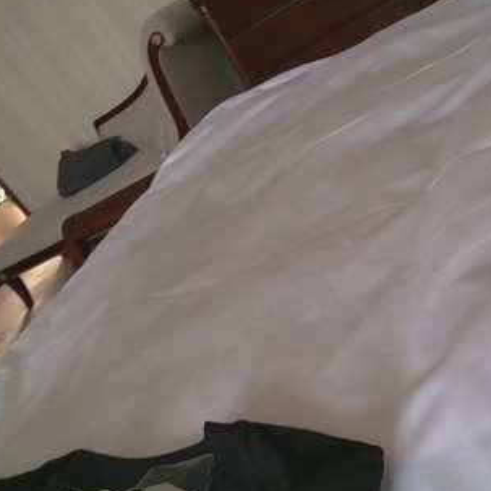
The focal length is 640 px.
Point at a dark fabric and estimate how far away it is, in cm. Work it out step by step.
Location: (80, 167)
Opposite edges: (59, 176), (127, 142)
Size in the image = sqrt((127 - 59)^2 + (176 - 142)^2) = 76 px
Real size: about 43.8 cm
Distance from the camera = focal length * real size / size in the image = 640 * 43.8 / 76 = 368.8 cm
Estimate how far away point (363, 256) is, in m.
0.48
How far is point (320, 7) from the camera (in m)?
2.61
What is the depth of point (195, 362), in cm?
50.0
